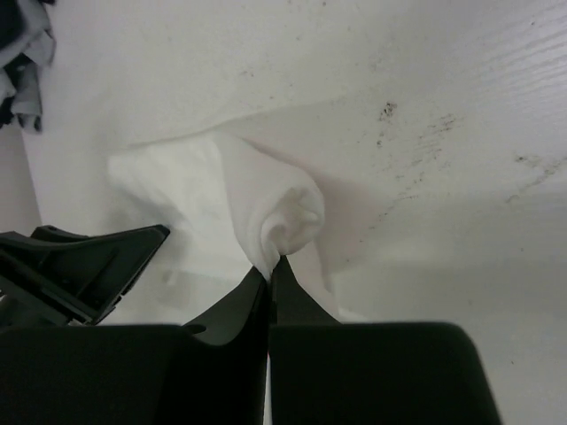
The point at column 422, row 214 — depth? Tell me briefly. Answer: I'd say 18.7 cm.
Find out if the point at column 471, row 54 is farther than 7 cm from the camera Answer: Yes
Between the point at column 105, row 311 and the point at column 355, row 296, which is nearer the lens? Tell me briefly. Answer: That would be the point at column 355, row 296.
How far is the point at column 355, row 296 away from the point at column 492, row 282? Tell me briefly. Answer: About 8.0 cm apart.
